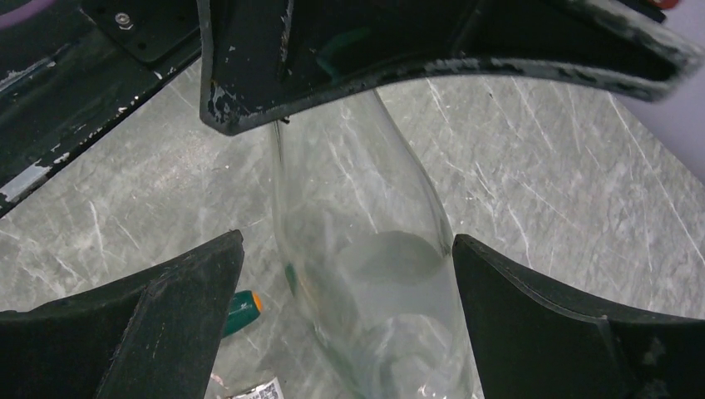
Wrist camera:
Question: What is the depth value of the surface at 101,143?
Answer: Approx. 271 millimetres

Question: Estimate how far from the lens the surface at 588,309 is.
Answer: Approx. 70 millimetres

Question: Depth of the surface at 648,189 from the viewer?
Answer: Approx. 431 millimetres

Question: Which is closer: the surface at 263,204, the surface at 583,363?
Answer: The surface at 583,363

